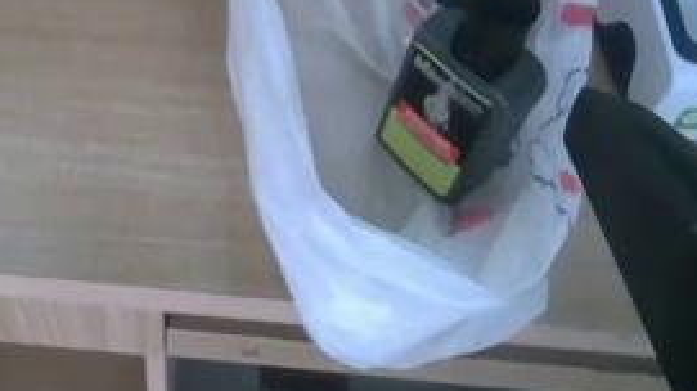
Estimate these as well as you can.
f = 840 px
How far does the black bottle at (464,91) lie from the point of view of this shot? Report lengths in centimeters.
43 cm.

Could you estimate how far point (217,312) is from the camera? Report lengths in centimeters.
45 cm.

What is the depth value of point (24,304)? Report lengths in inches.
19 in.

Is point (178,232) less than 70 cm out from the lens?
Yes.

